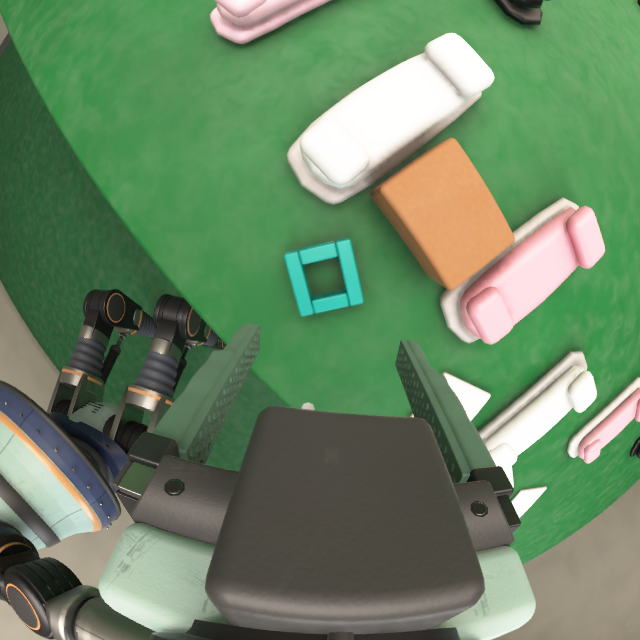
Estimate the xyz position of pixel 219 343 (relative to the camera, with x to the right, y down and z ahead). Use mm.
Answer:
(-378, 88, 1053)

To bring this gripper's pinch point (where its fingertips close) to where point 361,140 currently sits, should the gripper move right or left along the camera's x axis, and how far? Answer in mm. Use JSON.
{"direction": "right", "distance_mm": 36}

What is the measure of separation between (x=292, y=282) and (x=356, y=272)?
76 mm

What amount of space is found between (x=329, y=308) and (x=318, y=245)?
0.077 meters

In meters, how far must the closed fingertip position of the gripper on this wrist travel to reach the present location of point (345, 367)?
0.245

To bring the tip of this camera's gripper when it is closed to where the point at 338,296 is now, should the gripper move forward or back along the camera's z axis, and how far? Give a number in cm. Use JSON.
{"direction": "forward", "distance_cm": 17.9}

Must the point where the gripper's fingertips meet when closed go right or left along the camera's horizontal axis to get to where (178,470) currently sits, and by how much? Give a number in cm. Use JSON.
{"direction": "left", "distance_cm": 3.7}

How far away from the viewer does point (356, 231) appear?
0.339 metres

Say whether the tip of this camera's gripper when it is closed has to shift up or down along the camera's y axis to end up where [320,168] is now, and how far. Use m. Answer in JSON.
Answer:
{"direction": "up", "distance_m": 0.164}

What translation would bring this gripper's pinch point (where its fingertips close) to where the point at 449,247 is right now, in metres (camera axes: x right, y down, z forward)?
(0.123, -0.086, 0.096)

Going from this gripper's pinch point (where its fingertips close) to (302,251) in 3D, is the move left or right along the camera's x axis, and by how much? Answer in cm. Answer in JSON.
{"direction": "left", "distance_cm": 2.6}

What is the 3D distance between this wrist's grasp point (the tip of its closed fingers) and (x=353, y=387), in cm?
26.7

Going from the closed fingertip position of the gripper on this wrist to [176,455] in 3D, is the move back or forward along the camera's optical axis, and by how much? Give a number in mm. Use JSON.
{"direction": "back", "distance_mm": 98}

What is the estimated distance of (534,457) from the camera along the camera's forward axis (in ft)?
1.570

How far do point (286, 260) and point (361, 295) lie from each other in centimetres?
9.8

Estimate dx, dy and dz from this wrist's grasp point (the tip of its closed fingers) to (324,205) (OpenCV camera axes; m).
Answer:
(0.000, -0.151, 0.162)

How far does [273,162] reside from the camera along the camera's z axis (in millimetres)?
312

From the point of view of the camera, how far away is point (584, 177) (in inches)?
11.05

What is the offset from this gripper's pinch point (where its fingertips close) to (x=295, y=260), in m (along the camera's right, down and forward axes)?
(-0.034, -0.084, 0.165)

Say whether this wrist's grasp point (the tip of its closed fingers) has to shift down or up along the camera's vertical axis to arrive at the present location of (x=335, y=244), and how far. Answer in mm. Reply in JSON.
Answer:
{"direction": "up", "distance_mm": 101}
